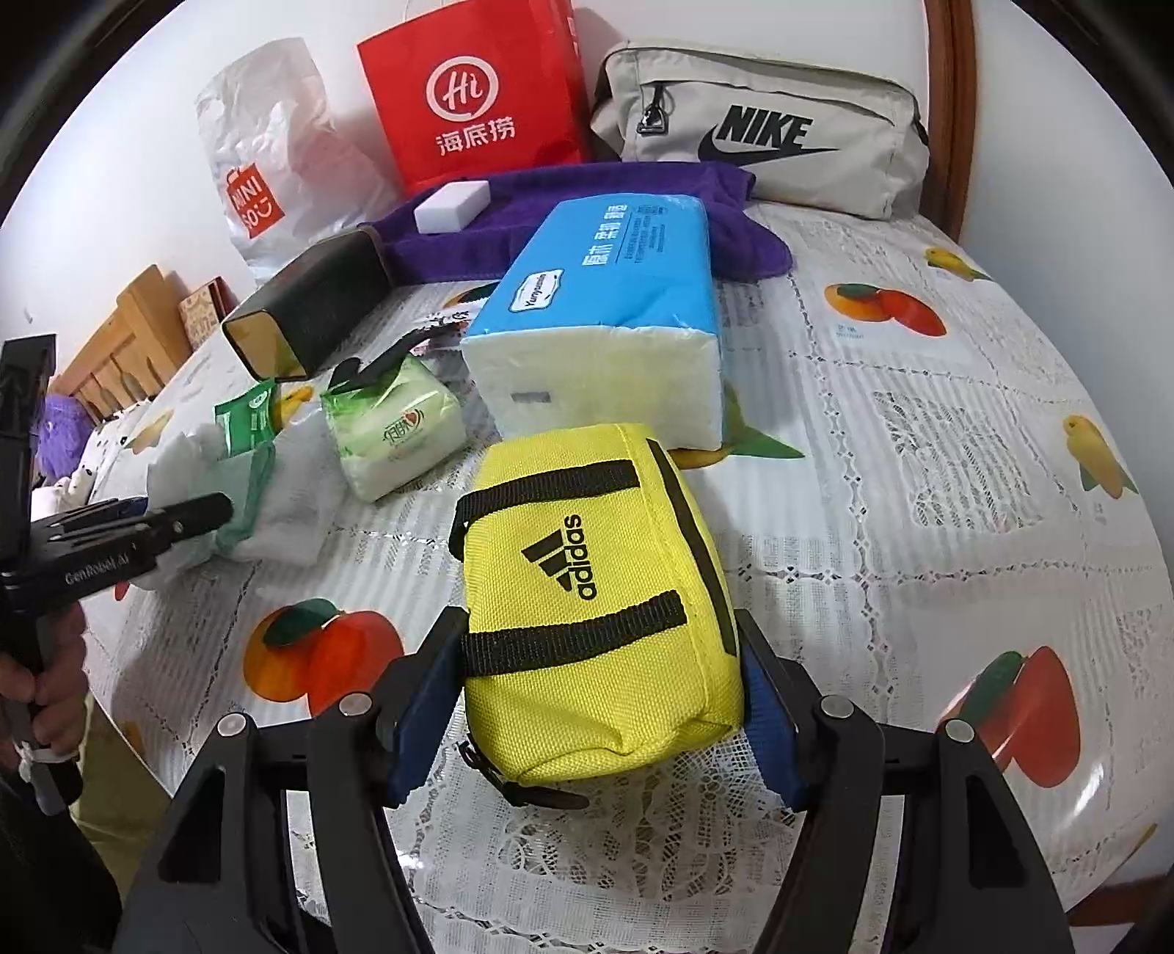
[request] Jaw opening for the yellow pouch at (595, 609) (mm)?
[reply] 64mm.
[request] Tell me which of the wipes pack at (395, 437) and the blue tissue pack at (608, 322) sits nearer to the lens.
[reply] The blue tissue pack.
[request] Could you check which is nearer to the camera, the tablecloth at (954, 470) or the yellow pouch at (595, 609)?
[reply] The yellow pouch.
